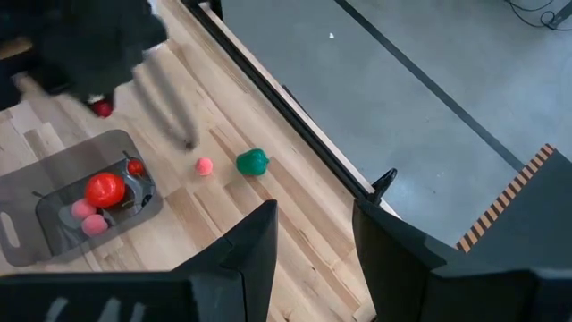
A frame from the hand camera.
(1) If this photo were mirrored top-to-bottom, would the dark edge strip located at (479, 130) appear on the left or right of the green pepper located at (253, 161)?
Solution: right
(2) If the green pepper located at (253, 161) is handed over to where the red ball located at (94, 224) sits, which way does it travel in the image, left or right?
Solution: left
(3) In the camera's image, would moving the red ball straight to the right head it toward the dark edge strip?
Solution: yes
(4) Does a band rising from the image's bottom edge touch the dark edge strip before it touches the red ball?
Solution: no
